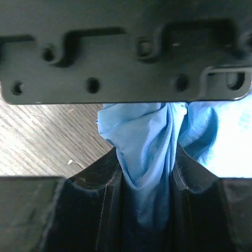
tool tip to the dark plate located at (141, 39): 11.1 centimeters
